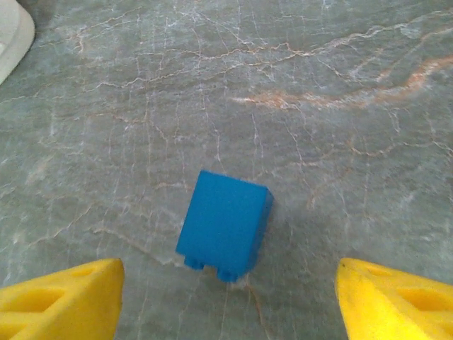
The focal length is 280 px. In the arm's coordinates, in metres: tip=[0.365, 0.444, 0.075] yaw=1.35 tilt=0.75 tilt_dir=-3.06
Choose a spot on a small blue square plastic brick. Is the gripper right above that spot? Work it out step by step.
Small blue square plastic brick: at (224, 228)
Going straight down, the gripper lands at: (243, 266)
Gap right in the image ≈ -0.008 m
Gap up in the image ≈ 0.016 m
Image right, in the arm's axes = (cos(yaw), sin(yaw)) = (cos(1.35), sin(1.35)) = (0.219, 0.976)
Image up, in the arm's axes = (-sin(yaw), cos(yaw)) = (-0.976, 0.219)
Move = gap right × image right + gap up × image up = -0.008 × (0.219, 0.976) + 0.016 × (-0.976, 0.219) = (-0.017, -0.004) m
Goal = tip + move = (0.365, 0.444) + (-0.017, -0.004) = (0.348, 0.440) m
Distance to move = √((-0.017)² + (-0.004)²) = 0.017 m
Lined up (within 0.02 m)? 0.017 < 0.02, so yes
